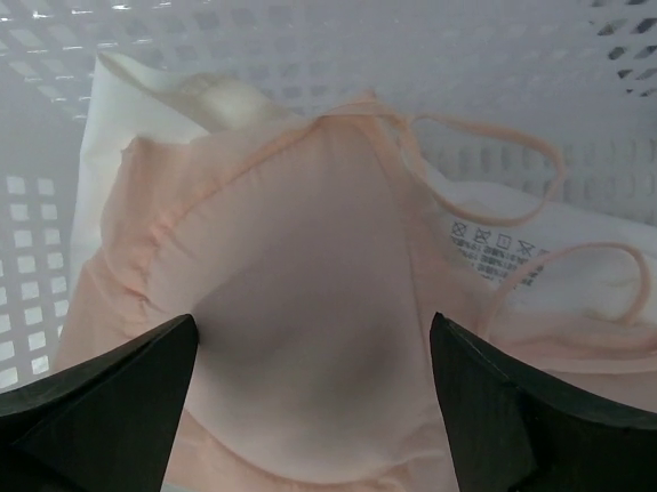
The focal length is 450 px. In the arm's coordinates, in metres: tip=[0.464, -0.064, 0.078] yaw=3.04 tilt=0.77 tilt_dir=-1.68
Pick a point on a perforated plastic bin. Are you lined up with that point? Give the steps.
Perforated plastic bin: pixel (581, 73)
Going straight down, the gripper lands at: (311, 321)
Offset right in the picture: about 0.108 m
Offset up in the picture: about 0.093 m
Picture right, in the arm's axes = (cos(yaw), sin(yaw)) = (cos(3.04), sin(3.04)) = (-0.995, 0.101)
Picture up, in the arm's axes = (-sin(yaw), cos(yaw)) = (-0.101, -0.995)
Move = offset right * picture right + offset up * picture up = 0.108 * (-0.995, 0.101) + 0.093 * (-0.101, -0.995) = (-0.117, -0.082) m
New position = tip + move = (0.464, -0.064) + (-0.117, -0.082) = (0.347, -0.146) m
Distance to move = sqrt((-0.117)^2 + (-0.082)^2) = 0.143 m
Lined up (within 0.02 m)? 0.143 >= 0.02, so no
